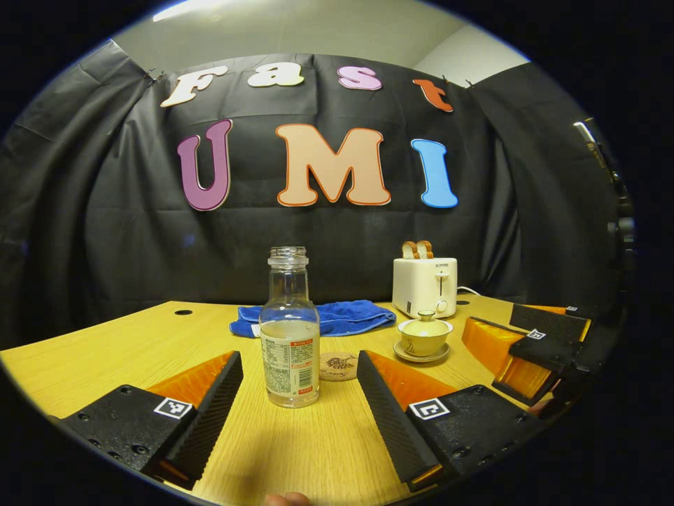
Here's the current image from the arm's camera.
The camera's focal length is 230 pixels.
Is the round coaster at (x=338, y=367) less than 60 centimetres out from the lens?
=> Yes
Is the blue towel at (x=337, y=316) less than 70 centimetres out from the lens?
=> Yes
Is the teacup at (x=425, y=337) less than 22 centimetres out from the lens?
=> No
